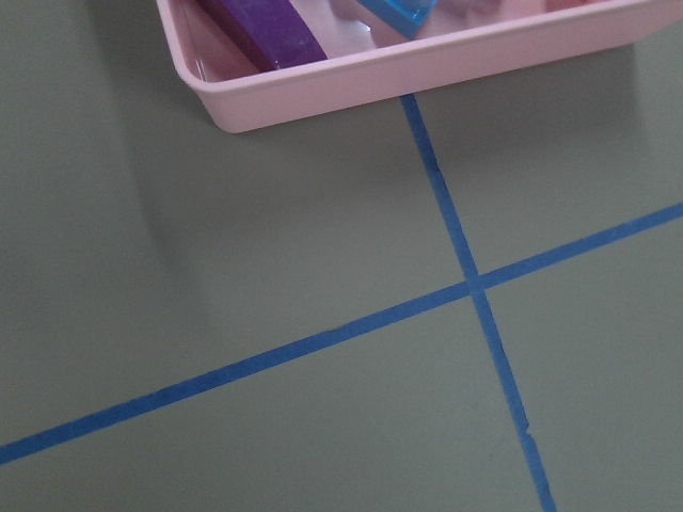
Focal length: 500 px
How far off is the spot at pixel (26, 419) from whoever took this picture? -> 11in
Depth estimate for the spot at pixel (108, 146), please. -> 12in
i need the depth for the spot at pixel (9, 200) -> 11in
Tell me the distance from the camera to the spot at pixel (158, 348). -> 12in
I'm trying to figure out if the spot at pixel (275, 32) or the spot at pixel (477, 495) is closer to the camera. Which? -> the spot at pixel (275, 32)
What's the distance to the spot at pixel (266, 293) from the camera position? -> 12in
